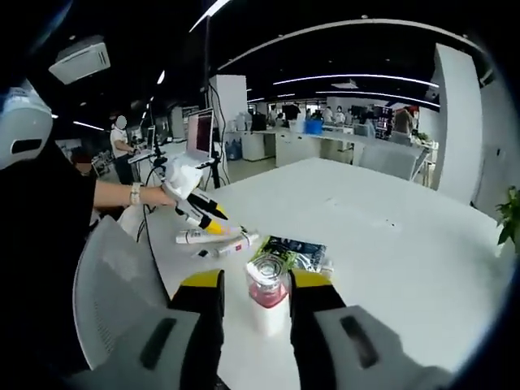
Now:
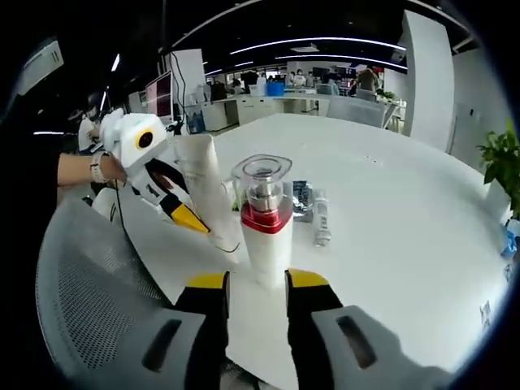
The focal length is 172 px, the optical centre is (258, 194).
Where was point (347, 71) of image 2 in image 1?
[384, 110]
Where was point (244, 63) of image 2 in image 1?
[286, 95]
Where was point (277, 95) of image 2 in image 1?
[315, 133]
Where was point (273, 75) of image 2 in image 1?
[313, 110]
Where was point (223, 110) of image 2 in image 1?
[261, 141]
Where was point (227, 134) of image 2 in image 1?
[260, 177]
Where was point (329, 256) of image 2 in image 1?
hidden
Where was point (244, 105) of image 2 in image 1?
[283, 140]
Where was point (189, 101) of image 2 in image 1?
[230, 127]
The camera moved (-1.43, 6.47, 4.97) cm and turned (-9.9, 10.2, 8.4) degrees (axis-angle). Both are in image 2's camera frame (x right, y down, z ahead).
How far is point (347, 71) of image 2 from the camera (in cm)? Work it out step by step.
Same point in image 1: (384, 110)
Lens distortion: too large to triangulate
Estimated depth ≈ 314.2 cm
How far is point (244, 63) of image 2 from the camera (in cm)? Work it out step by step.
Same point in image 1: (286, 95)
Lens distortion: too large to triangulate
Estimated depth ≈ 436.9 cm
